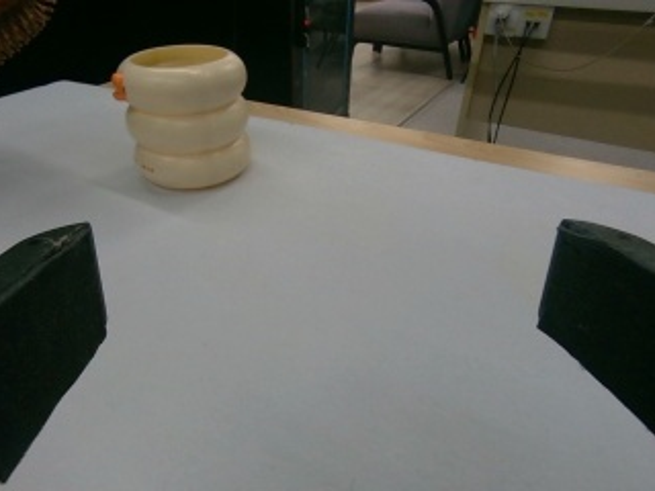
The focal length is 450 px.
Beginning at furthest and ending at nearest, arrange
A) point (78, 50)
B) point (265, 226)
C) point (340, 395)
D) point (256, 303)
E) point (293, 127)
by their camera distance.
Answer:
1. point (78, 50)
2. point (293, 127)
3. point (265, 226)
4. point (256, 303)
5. point (340, 395)

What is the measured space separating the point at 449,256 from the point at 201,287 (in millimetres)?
162

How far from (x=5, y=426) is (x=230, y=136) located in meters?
0.323

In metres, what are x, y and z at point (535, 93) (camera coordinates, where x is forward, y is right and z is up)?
(1.414, 0.633, 0.468)

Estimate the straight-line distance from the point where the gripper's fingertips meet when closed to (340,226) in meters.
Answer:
0.217

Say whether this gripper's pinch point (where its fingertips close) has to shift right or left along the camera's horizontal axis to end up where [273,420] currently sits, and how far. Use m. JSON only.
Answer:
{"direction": "left", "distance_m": 0.024}

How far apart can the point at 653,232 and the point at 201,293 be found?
0.316 metres

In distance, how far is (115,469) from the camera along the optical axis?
17.4 centimetres

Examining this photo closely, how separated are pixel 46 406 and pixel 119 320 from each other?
0.623ft

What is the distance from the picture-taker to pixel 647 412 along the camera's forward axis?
0.254ft

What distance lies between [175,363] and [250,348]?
39 millimetres

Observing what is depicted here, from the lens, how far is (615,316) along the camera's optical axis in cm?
8.1

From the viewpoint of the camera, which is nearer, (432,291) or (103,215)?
(432,291)

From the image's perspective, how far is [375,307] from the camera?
25.9 cm

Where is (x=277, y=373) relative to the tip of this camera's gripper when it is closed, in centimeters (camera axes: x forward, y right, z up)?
(10.6, -2.4, -5.7)

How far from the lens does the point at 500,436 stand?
19.6 centimetres

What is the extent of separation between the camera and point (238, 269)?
0.932ft

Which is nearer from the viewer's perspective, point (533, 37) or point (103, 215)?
point (103, 215)

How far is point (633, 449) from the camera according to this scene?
0.194 m

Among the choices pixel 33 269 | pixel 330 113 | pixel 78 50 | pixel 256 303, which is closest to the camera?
pixel 33 269

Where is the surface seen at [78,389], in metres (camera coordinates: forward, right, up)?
(0.204, -0.120, -0.070)

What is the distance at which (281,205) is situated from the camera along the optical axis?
352 mm

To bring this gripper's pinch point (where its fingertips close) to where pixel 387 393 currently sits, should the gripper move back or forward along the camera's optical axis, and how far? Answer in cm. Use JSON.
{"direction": "forward", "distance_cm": 9.9}

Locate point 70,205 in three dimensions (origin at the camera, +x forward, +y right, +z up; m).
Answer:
(0.341, -0.207, 0.032)

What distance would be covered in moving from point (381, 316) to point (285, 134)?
0.931 feet

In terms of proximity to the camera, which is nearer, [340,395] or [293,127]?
[340,395]

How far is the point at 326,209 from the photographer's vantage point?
348 millimetres
